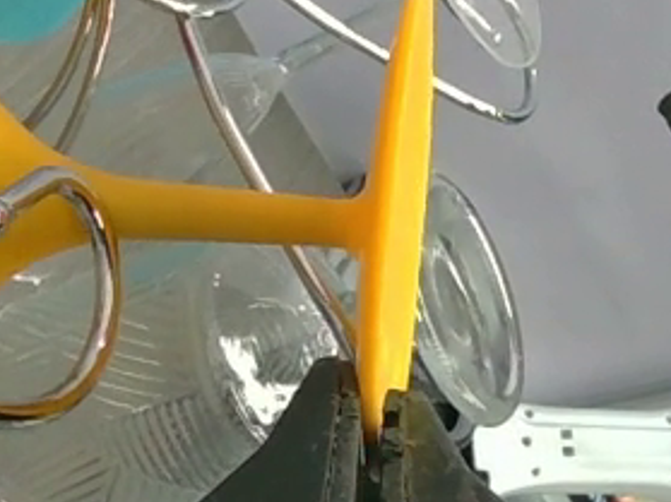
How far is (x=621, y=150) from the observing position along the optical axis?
0.788 meters

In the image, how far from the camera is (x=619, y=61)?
2.451 feet

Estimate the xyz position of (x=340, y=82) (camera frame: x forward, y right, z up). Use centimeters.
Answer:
(83.4, 0.5, 13.4)

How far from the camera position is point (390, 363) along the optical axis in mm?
131

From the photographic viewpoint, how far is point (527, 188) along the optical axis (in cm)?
83.8

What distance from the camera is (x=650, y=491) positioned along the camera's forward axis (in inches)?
24.94

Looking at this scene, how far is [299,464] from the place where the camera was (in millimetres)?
103

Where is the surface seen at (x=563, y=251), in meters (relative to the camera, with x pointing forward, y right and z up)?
(0.863, 0.193, 0.000)

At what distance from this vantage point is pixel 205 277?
23.4 centimetres

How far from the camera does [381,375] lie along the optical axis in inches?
5.08

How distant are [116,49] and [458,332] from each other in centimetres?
49.5

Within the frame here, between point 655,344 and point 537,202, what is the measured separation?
0.172 metres

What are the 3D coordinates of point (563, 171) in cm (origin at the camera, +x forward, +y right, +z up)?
(81.7, 18.2, 6.3)

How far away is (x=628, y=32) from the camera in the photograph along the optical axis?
2.400 ft
